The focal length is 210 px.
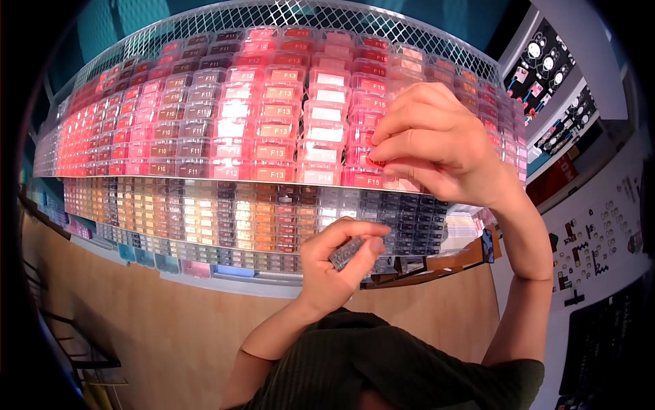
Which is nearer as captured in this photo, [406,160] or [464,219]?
[406,160]

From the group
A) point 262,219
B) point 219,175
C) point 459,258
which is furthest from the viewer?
point 459,258

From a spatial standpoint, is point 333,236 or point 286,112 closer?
point 286,112

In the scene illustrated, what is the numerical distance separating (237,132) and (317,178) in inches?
3.54

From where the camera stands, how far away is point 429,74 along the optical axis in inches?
7.96

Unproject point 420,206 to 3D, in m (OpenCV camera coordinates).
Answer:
(0.186, 0.006, 0.452)

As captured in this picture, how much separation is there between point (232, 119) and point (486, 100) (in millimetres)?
321

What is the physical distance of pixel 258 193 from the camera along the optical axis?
1.298 ft

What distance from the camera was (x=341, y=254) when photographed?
0.730 feet

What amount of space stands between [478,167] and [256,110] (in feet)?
0.64

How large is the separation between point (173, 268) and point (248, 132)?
3.051ft

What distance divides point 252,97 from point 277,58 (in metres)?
0.05

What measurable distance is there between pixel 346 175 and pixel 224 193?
30.2 centimetres

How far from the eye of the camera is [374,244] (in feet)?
0.66

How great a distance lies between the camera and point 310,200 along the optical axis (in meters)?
0.41

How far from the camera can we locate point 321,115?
0.19 meters

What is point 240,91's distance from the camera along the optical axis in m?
0.17

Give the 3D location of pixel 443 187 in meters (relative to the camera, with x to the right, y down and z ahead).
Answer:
(0.088, -0.014, 0.160)

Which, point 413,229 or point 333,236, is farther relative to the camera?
point 413,229

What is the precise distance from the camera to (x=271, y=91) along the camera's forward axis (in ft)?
0.58

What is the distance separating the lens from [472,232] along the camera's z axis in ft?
1.95

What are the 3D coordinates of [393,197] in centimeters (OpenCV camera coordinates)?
(11.7, -1.4, 43.9)

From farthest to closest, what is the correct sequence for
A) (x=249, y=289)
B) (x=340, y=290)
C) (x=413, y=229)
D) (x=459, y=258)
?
(x=249, y=289)
(x=459, y=258)
(x=413, y=229)
(x=340, y=290)
